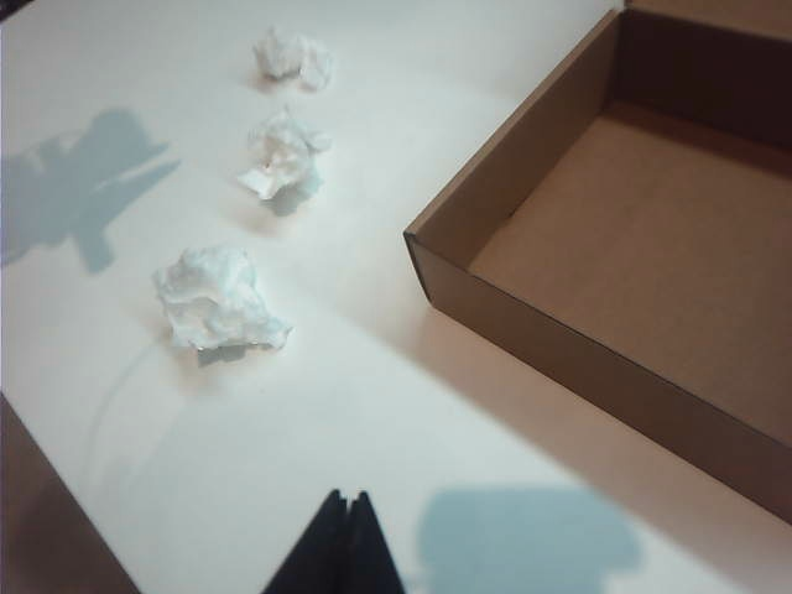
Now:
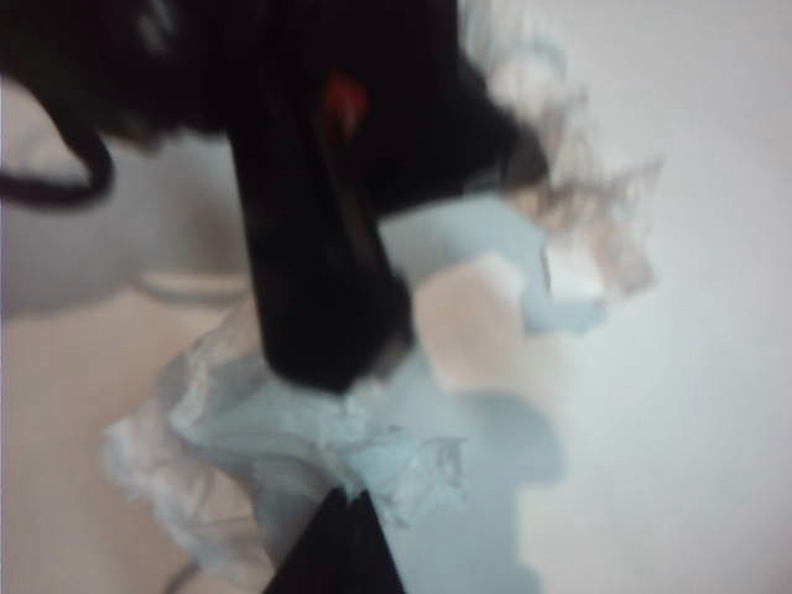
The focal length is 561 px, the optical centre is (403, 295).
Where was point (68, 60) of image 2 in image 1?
moved
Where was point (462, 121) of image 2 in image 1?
moved
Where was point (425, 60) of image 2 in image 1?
moved
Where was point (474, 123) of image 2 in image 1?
moved
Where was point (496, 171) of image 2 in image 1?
moved
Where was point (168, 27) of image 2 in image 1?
moved
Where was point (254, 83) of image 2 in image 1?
moved
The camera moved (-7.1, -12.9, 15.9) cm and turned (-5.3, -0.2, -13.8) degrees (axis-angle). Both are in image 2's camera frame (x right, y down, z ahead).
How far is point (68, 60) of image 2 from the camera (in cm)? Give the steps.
In image 1: it moved, so can't triangulate
Estimated depth ≈ 8.9 cm
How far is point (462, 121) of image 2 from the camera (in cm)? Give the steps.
In image 1: it moved, so can't triangulate
Estimated depth ≈ 13.4 cm
